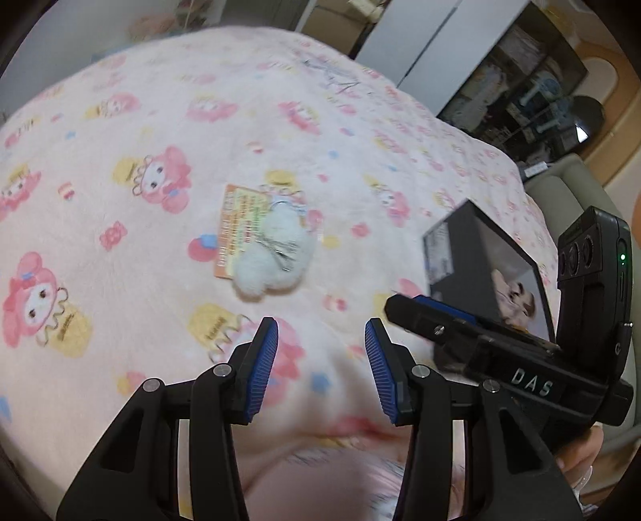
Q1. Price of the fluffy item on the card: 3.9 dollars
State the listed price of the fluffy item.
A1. The fluffy item is listed at 3.9 dollars.

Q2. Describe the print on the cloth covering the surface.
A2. It has pink and yellow cartoon characters and small colourful shapes scattered on a pale pink background.

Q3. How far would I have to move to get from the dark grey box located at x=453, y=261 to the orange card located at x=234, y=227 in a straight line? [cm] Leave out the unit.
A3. 29.1

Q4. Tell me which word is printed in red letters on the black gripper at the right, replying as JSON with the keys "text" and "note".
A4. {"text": "DAS", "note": "The letters are white, not red."}

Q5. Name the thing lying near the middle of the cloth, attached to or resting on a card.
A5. A fluffy pale grey item

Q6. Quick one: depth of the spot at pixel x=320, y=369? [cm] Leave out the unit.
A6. 21.0

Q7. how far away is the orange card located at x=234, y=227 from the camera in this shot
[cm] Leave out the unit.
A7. 24.1

